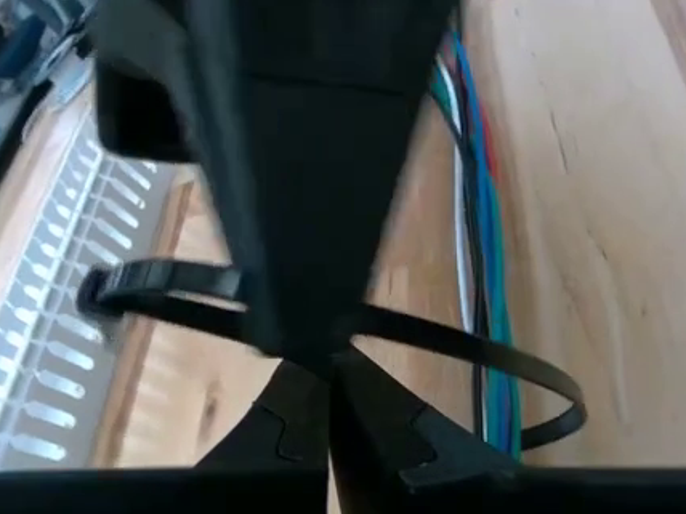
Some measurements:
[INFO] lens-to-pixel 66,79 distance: 55.6 cm
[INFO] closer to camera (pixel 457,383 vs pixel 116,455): pixel 457,383
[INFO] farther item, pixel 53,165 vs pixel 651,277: pixel 53,165
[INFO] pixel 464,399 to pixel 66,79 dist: 58.5 cm
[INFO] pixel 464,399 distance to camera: 14.9 cm
